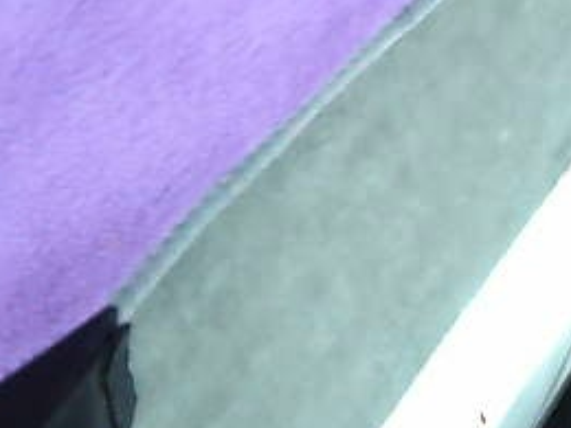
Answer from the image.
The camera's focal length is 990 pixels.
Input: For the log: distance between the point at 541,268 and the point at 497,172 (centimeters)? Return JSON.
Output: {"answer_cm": 7}
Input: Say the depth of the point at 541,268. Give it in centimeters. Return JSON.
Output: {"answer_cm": 39}
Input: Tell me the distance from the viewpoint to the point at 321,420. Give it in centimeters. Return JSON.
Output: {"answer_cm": 30}
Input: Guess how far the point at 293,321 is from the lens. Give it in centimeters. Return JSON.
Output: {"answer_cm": 27}
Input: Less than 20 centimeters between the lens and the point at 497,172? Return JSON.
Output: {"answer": false}
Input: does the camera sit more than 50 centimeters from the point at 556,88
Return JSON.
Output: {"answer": false}
